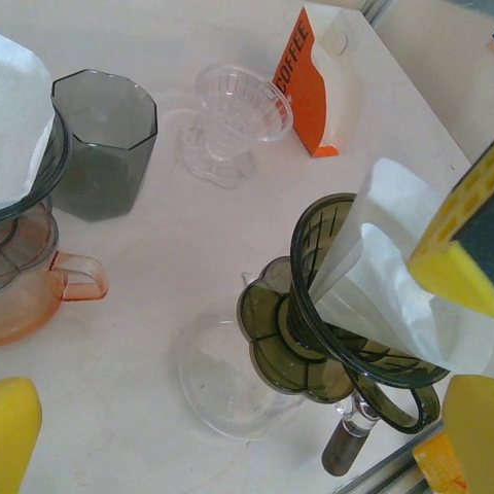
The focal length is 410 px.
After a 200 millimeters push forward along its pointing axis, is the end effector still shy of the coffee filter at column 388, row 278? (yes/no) no
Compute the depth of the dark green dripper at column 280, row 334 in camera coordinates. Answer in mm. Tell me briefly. 248 millimeters from the camera.
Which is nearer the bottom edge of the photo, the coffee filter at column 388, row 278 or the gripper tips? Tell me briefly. The gripper tips are closer to the bottom edge than the coffee filter at column 388, row 278.
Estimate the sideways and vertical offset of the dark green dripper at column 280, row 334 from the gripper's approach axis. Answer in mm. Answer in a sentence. The in-plane displacement from the gripper axis to the dark green dripper at column 280, row 334 amounts to 26 millimeters right and 84 millimeters down.
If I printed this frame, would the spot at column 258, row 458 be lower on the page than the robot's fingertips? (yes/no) Yes.
